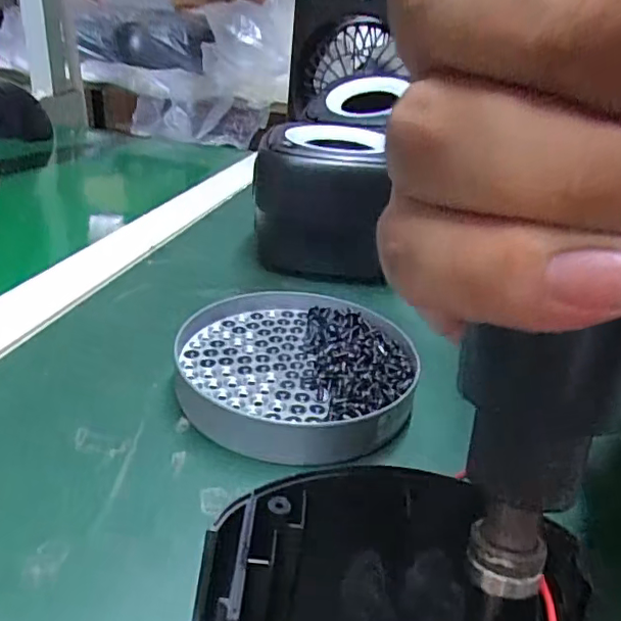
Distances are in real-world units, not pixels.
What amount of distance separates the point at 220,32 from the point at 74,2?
28.4 centimetres

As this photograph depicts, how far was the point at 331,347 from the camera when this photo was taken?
0.292 m

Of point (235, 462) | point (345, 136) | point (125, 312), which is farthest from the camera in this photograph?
point (345, 136)

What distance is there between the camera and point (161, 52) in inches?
37.62

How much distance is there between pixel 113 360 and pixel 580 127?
0.265 metres

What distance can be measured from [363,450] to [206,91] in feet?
2.796

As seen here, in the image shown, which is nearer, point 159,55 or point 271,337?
point 271,337

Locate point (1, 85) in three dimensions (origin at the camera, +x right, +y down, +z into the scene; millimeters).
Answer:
(-356, -259, 680)

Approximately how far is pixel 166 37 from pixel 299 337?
33.35 inches

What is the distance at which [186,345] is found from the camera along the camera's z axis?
28.8 cm

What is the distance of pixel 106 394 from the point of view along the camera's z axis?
0.902ft

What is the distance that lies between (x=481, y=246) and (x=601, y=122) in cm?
2.3

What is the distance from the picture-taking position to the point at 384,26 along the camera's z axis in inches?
22.55

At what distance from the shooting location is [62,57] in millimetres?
919

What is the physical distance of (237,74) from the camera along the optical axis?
3.037ft

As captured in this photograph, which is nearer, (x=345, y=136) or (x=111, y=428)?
(x=111, y=428)

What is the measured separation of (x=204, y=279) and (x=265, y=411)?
160mm

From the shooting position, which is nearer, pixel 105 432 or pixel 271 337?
pixel 105 432

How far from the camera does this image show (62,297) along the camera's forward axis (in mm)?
345

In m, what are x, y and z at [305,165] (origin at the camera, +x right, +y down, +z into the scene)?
(-0.003, -0.088, 0.360)

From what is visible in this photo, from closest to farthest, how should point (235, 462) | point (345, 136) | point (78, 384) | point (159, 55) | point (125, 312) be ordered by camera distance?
point (235, 462)
point (78, 384)
point (125, 312)
point (345, 136)
point (159, 55)

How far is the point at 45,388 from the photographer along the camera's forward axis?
270 mm

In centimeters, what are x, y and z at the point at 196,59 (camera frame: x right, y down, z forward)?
(-18.1, -39.8, 93.7)
